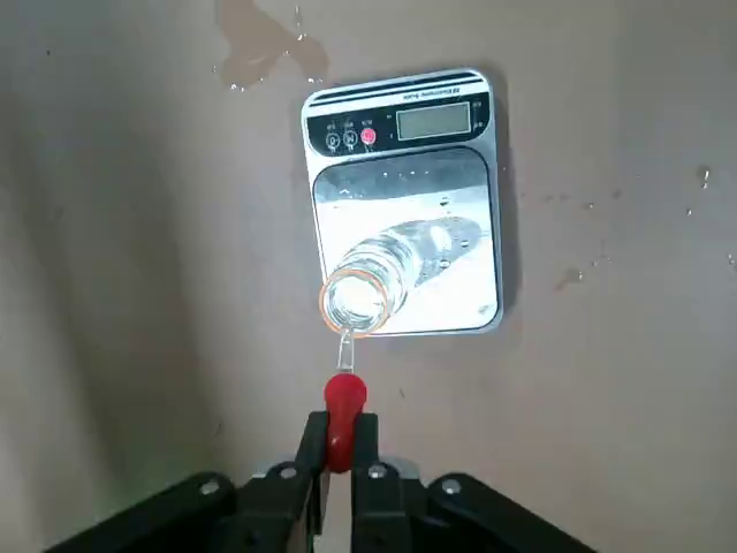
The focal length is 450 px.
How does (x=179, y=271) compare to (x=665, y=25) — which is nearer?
(x=665, y=25)

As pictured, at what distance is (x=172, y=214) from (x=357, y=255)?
0.224 meters

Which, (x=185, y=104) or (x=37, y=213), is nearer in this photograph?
(x=185, y=104)

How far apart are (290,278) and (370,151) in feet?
0.456

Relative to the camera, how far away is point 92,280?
1.507 feet

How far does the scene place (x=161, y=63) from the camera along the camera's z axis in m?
0.385

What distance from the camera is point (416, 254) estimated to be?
0.346 meters

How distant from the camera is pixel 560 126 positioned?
33.4 centimetres

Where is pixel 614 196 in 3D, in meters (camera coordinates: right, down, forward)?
(0.187, -0.063, 0.339)

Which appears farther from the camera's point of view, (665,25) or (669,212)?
(669,212)

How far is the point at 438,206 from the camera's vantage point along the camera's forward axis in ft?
1.104

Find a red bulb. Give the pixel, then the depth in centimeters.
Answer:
(342, 402), 15.4 centimeters

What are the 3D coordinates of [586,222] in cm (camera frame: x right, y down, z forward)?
(17.0, -4.4, 34.8)

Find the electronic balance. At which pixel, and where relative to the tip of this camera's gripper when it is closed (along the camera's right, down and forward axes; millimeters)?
(403, 120), offset (34, -174, 181)

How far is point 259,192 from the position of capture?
1.302ft

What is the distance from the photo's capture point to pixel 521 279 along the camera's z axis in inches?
14.57

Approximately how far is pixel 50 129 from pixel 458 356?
0.442 metres

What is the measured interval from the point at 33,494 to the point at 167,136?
1.640ft

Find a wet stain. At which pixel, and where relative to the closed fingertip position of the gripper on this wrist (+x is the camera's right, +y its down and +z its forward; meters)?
(259, 52), offset (-0.082, -0.241, 0.210)

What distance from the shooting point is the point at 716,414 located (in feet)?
1.202
